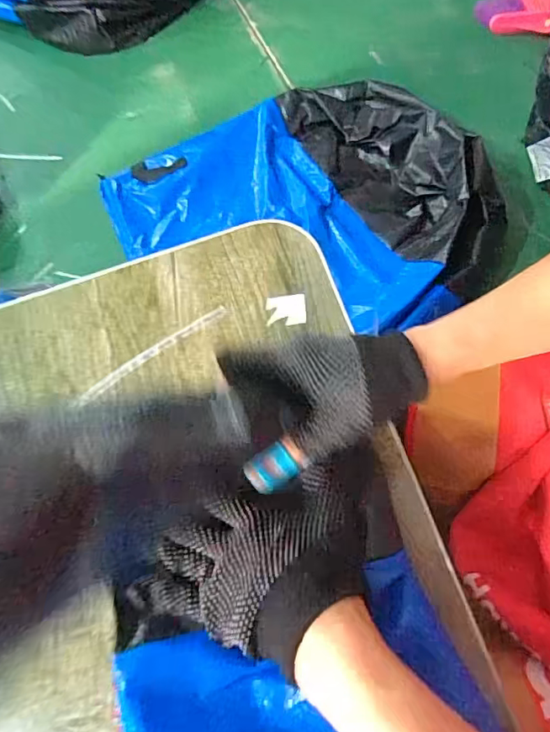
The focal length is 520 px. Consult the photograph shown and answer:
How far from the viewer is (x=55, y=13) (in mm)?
1382

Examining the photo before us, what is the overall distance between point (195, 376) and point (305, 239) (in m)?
0.161

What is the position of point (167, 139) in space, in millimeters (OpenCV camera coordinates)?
(-241, -581, 1332)

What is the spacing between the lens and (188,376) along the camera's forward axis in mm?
455

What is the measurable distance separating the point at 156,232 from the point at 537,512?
94.9cm

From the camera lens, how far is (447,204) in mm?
927

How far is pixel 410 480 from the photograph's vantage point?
37.9 centimetres

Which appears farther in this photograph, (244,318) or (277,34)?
(277,34)

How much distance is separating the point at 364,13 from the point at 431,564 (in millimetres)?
1502

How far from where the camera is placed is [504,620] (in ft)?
1.262

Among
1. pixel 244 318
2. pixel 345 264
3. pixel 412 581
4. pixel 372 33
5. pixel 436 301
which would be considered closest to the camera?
pixel 412 581

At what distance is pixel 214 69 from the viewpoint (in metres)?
1.343

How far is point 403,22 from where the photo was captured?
1278mm

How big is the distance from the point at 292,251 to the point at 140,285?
0.142 meters

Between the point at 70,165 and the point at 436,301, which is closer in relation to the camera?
the point at 436,301

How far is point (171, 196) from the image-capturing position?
1.146m

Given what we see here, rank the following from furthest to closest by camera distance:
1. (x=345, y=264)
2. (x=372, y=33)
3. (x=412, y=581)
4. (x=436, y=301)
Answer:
(x=372, y=33) → (x=345, y=264) → (x=436, y=301) → (x=412, y=581)

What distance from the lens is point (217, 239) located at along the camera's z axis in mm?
508

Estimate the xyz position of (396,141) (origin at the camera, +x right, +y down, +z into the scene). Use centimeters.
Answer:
(26.3, -47.8, 100.9)

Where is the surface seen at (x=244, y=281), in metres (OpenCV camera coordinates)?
(-0.019, -0.083, 0.485)

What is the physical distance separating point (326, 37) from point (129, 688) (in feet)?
4.964

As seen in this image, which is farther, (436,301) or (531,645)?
(436,301)

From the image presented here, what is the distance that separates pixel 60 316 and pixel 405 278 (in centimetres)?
57.3
